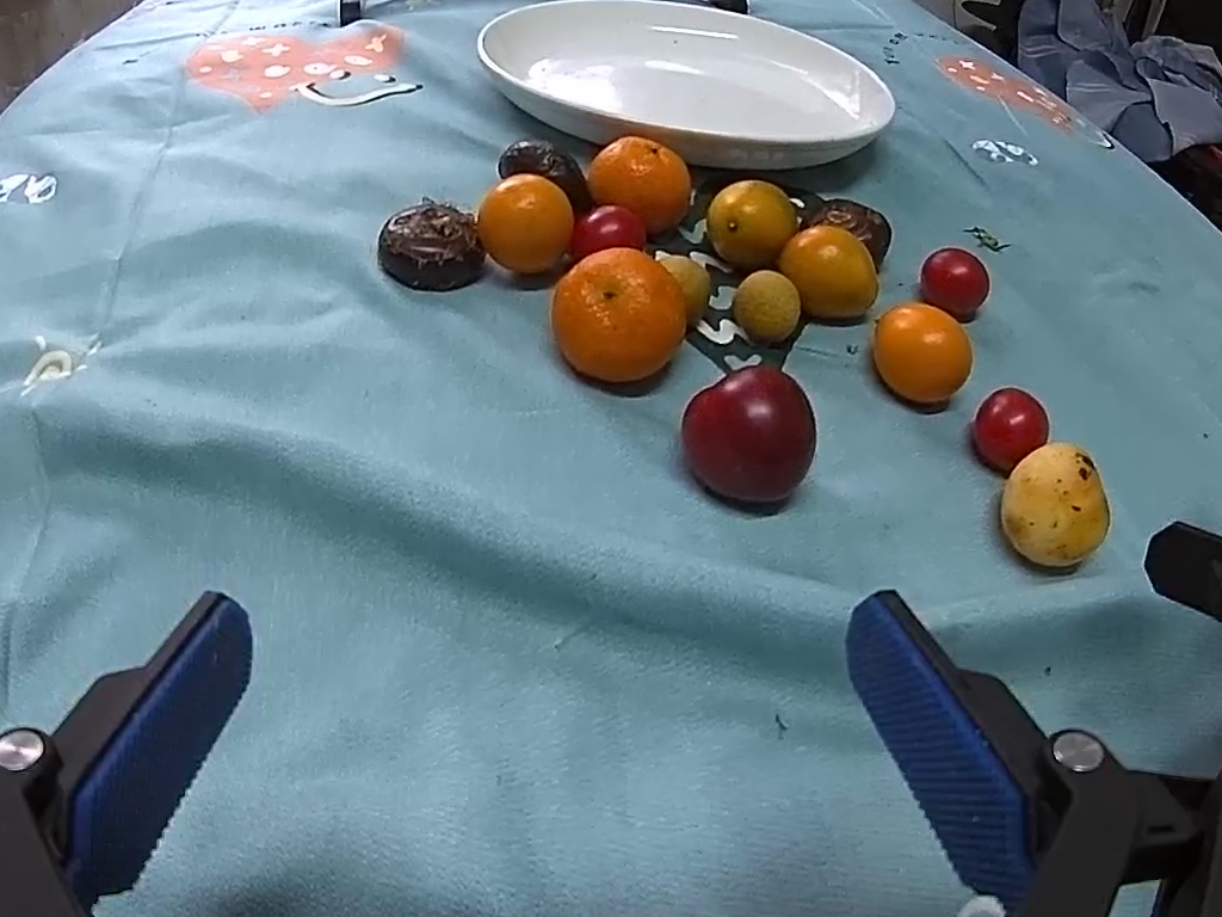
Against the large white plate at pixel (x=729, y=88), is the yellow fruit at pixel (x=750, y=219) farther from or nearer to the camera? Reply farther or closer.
Closer

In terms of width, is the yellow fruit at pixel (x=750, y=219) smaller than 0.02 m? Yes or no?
No

